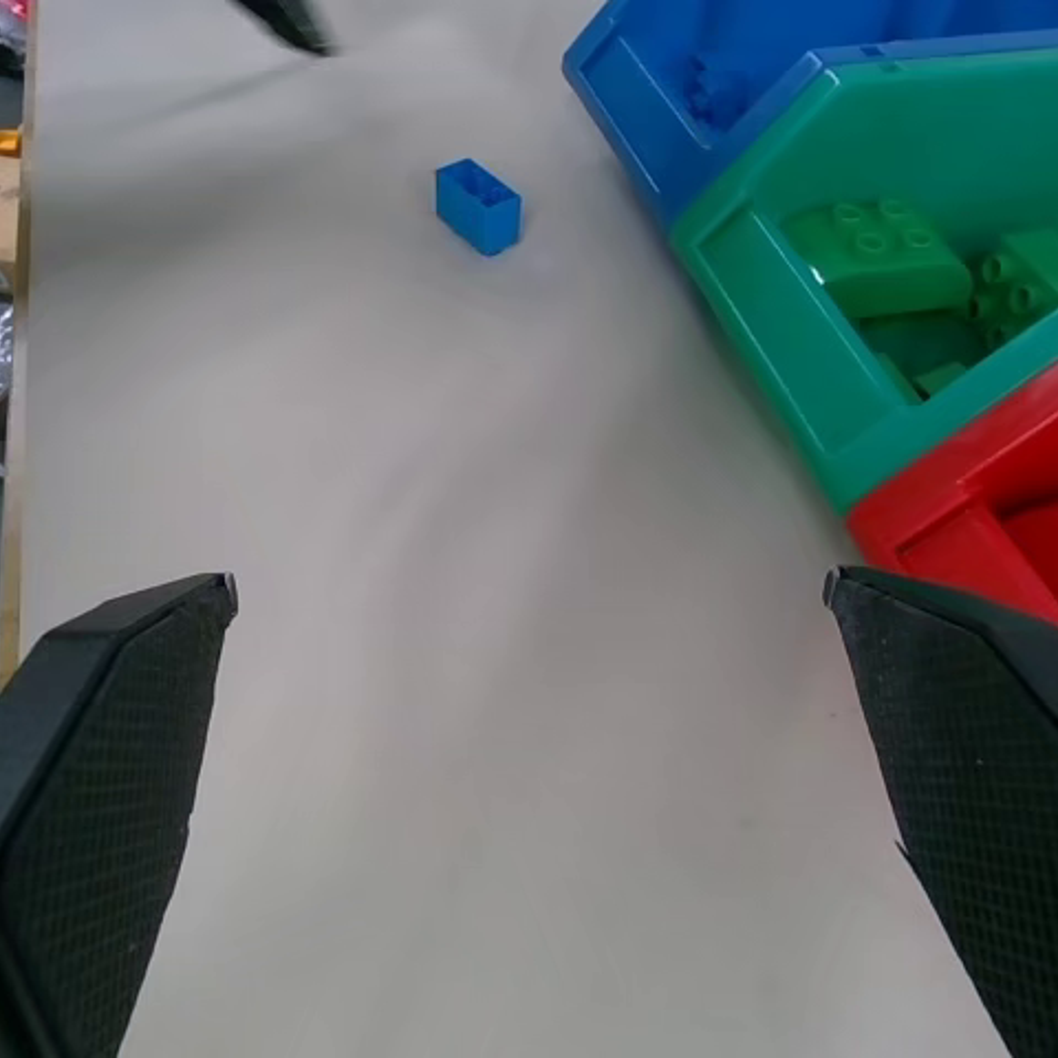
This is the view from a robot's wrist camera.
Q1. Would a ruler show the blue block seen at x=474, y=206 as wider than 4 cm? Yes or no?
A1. No.

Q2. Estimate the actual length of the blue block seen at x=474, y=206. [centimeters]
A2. Roughly 3.9 cm.

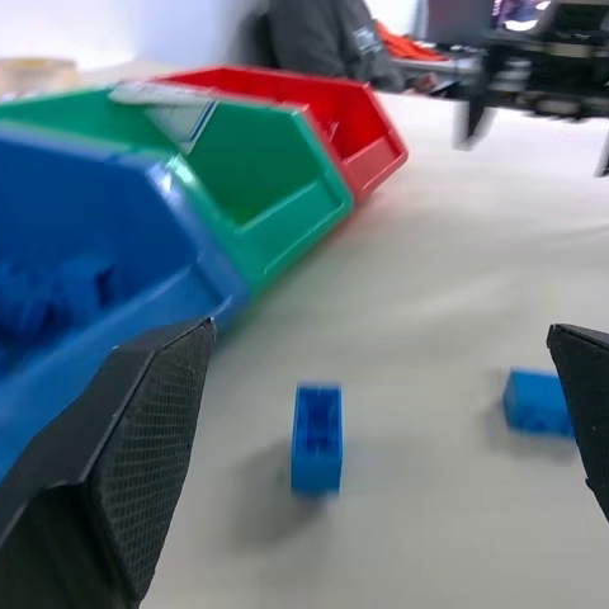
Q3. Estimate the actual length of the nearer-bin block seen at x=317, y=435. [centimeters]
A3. Roughly 3.7 cm.

